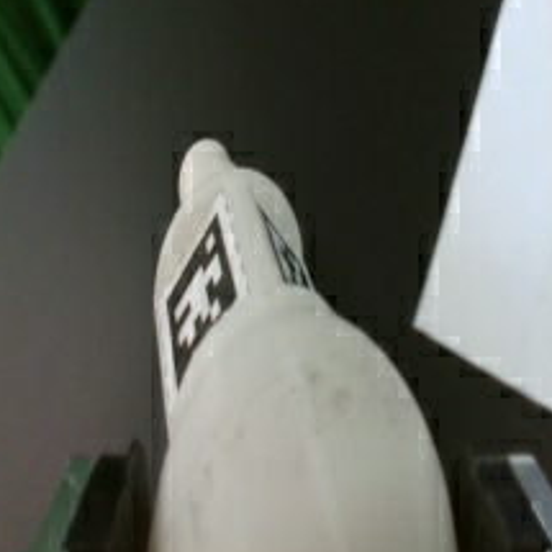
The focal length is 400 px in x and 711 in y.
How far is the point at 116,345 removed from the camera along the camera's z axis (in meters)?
0.164

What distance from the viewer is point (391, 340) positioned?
0.126m

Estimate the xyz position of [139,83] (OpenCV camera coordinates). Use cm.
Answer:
(-7.3, -5.8, 21.9)

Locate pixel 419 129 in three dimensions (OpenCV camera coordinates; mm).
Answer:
(52, -30, 147)

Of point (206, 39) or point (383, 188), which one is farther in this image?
point (206, 39)

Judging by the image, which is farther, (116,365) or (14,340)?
(14,340)

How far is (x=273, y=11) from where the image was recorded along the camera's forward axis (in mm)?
199

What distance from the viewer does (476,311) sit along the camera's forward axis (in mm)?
120

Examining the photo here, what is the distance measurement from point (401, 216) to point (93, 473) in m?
0.103

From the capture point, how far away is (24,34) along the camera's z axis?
610 mm

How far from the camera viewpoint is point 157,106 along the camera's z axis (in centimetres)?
20.6

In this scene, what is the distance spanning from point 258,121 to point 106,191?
7.9 centimetres

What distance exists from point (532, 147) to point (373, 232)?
0.170 feet

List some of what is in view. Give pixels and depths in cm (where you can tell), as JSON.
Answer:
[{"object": "matte white rounded plastic bulb", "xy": [258, 373]}, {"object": "black table", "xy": [347, 116], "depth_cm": 16.1}]

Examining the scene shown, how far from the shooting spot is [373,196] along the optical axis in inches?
5.71

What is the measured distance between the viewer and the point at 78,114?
23.1cm

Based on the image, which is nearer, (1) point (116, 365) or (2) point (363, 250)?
(2) point (363, 250)
